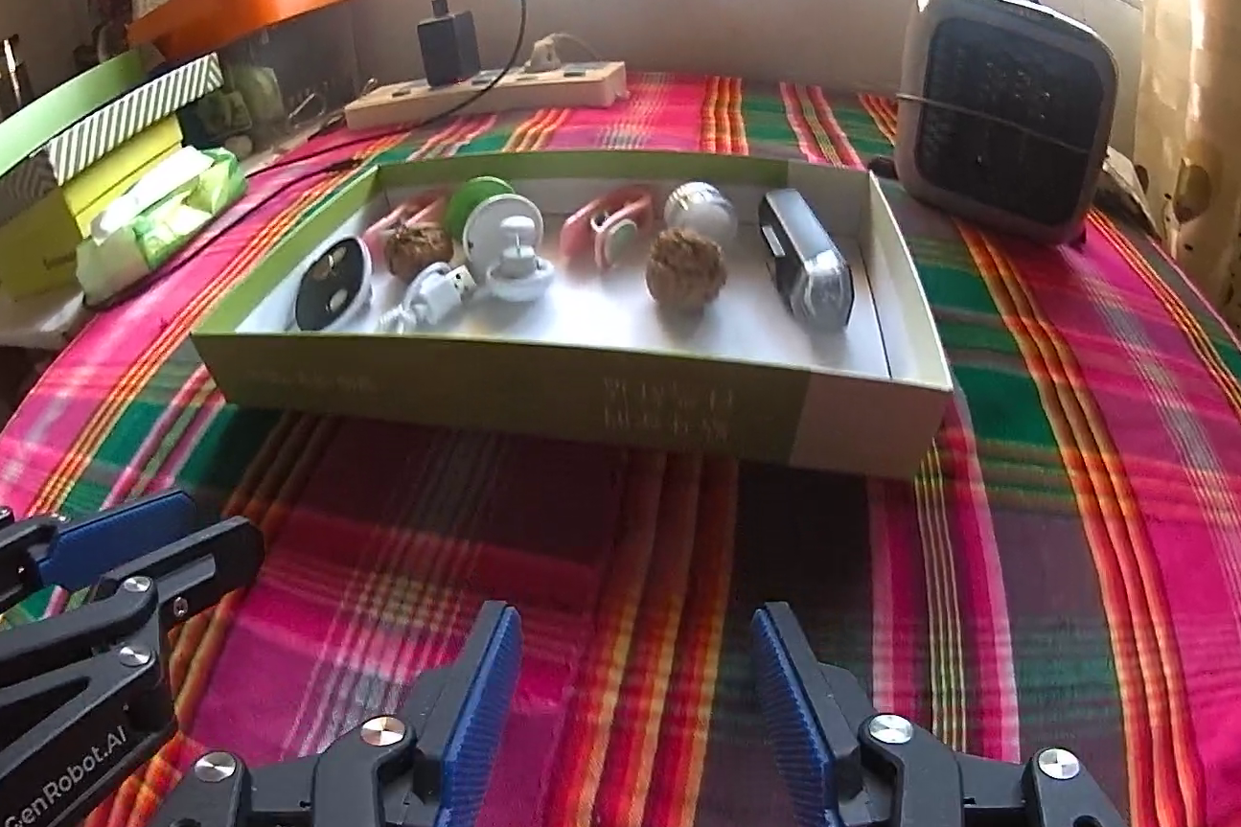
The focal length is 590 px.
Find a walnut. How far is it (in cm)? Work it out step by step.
Position in the image: (684, 273)
Opposite edges: (649, 261), (726, 280)
Size in the image = √((726 − 649)² + (280 − 261)²) = 79 px
Real size ≈ 2.7 cm
Depth = focal length × real size ÷ size in the image = 590 × 2.7 ÷ 79 = 20.2 cm
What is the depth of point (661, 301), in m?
0.20
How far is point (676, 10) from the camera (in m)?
0.46
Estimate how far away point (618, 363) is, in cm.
14.1
